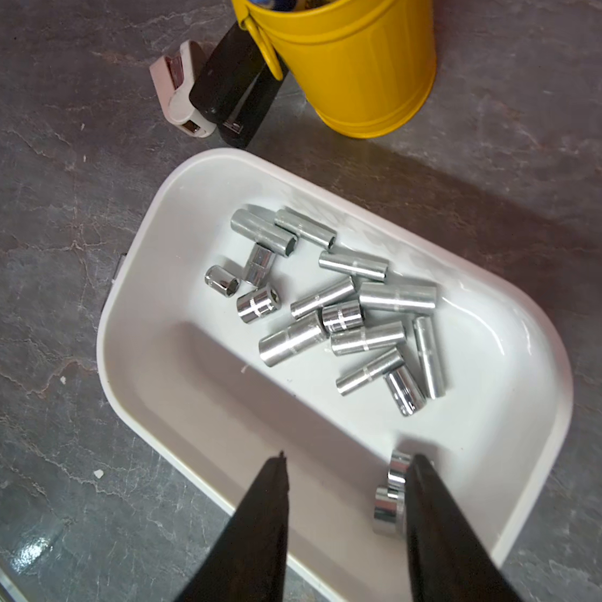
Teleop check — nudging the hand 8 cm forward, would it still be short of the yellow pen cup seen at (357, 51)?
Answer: Yes.
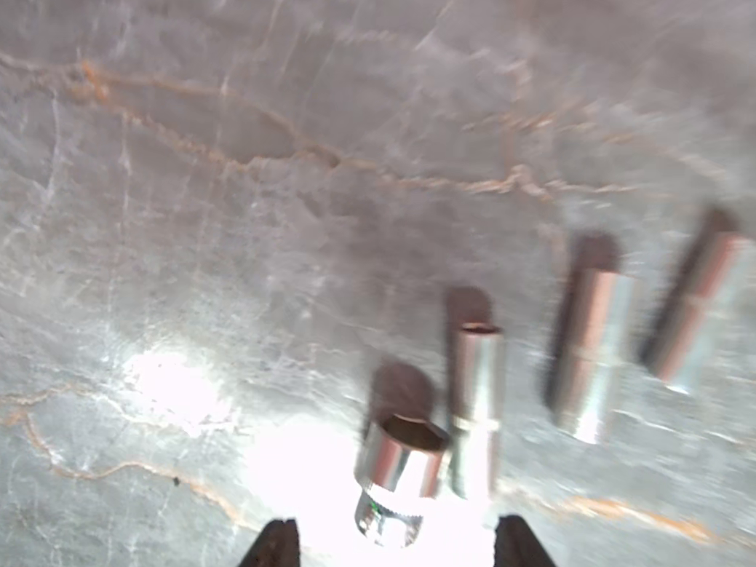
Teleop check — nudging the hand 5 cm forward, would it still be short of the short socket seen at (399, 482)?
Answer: No.
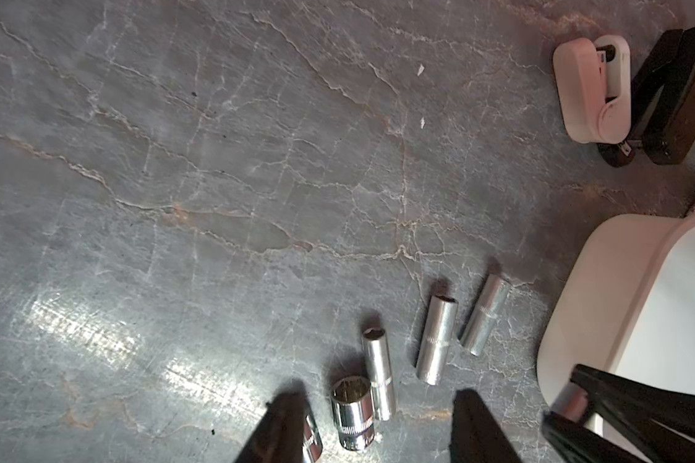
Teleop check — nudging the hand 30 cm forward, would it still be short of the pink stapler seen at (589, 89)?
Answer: No.
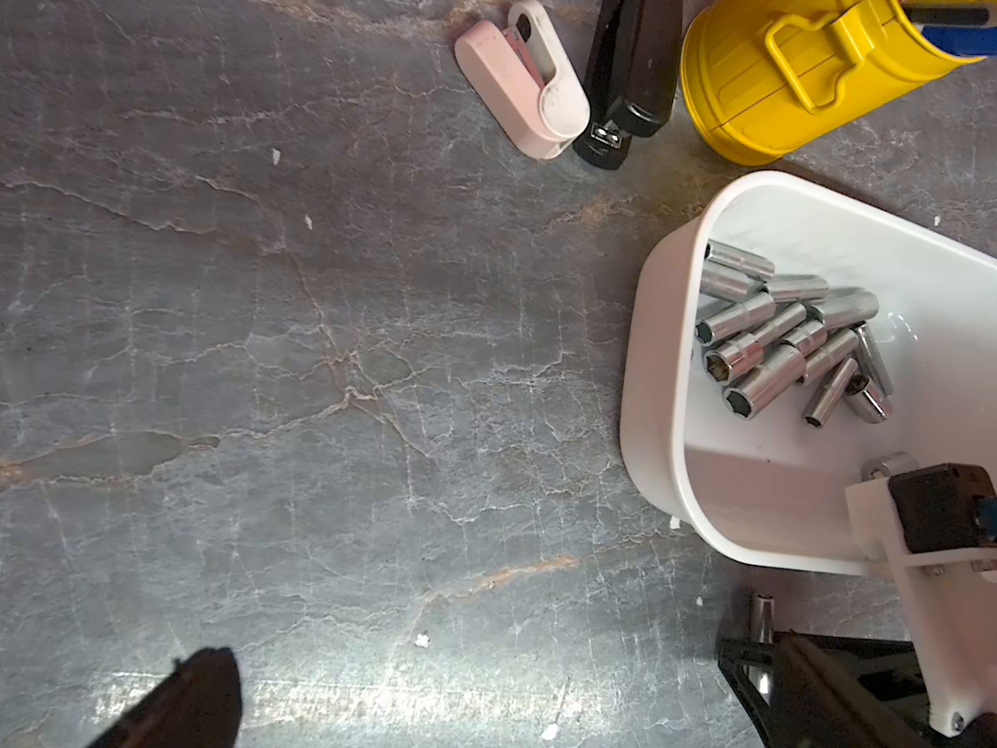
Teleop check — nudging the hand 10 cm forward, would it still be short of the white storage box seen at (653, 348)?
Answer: Yes.
